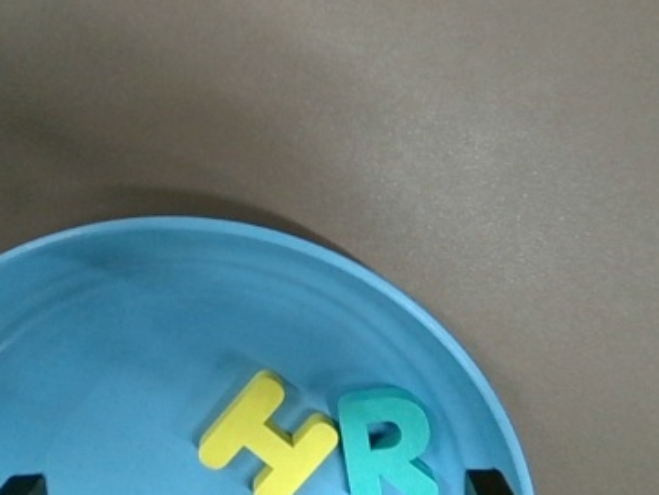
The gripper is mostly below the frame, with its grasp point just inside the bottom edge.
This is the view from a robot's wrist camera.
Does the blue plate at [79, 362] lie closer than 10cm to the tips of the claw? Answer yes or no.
Yes

